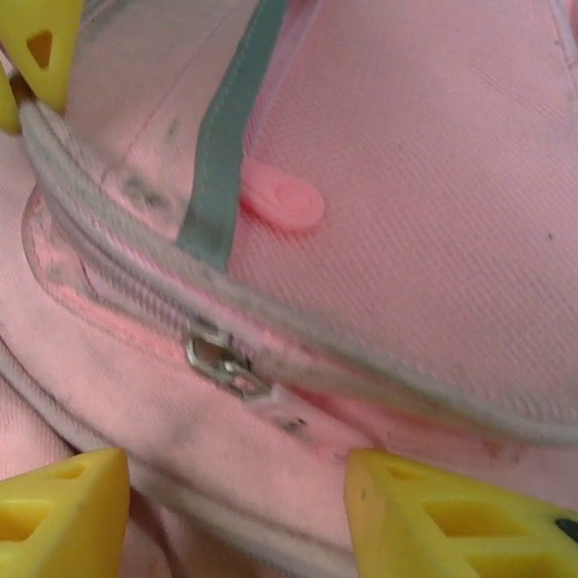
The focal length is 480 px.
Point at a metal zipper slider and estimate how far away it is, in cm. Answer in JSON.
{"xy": [210, 354], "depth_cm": 8.7}
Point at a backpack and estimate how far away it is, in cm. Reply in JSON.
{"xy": [306, 231], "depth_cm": 11.1}
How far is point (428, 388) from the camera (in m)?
0.08
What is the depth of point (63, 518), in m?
0.06
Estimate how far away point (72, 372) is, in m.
0.10
